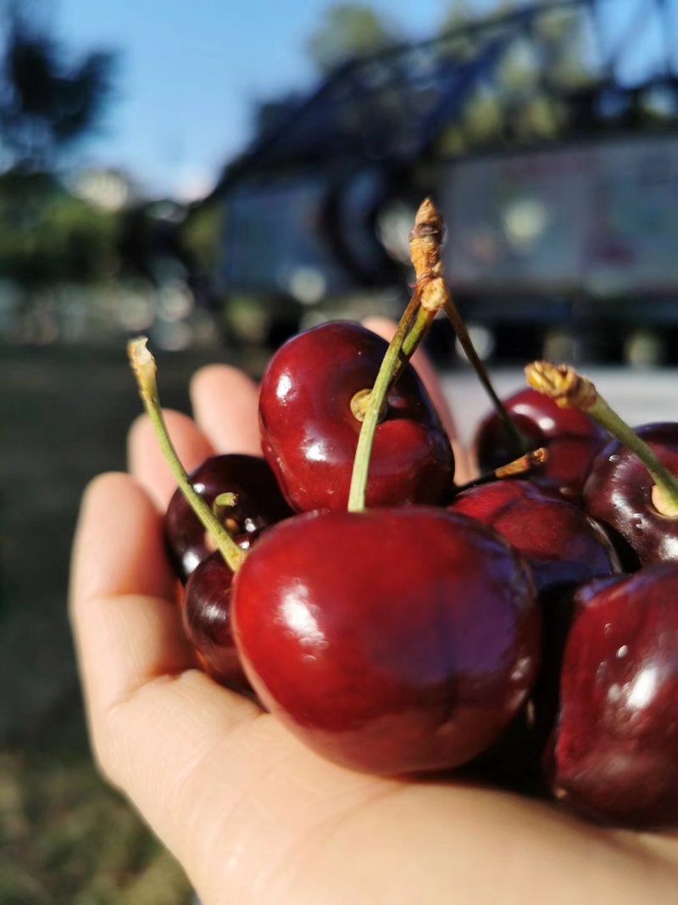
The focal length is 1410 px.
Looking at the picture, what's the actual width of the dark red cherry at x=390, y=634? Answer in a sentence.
The true width of the dark red cherry at x=390, y=634 is 3 cm.

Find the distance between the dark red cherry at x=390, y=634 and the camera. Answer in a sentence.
The depth of the dark red cherry at x=390, y=634 is 12 cm.

